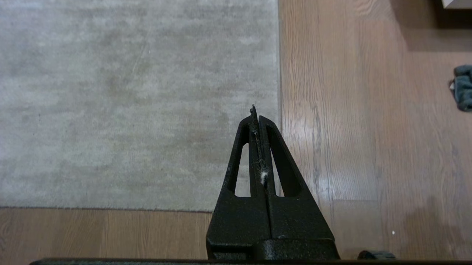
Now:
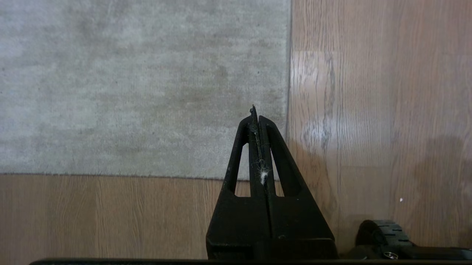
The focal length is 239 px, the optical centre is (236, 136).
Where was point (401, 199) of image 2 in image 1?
[393, 232]
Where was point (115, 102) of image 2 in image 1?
[131, 142]
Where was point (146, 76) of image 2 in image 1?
[160, 120]
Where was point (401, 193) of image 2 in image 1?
[392, 226]
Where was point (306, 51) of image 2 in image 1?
[295, 101]
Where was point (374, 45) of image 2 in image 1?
[350, 95]
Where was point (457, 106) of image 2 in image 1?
[428, 145]
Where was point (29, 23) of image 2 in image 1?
[68, 79]
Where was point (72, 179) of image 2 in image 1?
[82, 213]
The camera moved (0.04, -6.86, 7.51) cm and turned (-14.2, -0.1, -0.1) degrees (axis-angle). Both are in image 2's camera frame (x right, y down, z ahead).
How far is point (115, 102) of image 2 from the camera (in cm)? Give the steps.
Match in image 1: (131, 142)
Lens distortion: small
Corrected for the turn = (131, 142) rotated by (14.2, 0.1, 0.1) degrees = (129, 82)
Shift in y = 82 - 102 = -20 px
Pixels from centre = 82 - 136 = -54 px
Depth = (focal length × move down - pixels from centre × move ahead) / shift = (239 × (-6.86) - (-54) × 7.51) / (-20) = (-1639.54 - (-405.54)) / (-20) = -1234 / (-20) = 61.7 cm
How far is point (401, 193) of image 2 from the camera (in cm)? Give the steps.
Match in image 1: (392, 226)
Lens distortion: small
Corrected for the turn = (392, 226) rotated by (14.2, 0.1, 0.1) degrees = (383, 163)
Shift in y = 163 - 193 = -30 px
Pixels from centre = 163 - 136 = 27 px
Depth = (focal length × move down - pixels from centre × move ahead) / shift = (239 × (-6.86) - 27 × 7.51) / (-30) = (-1639.54 - 202.77) / (-30) = -1842.31 / (-30) = 61.4 cm
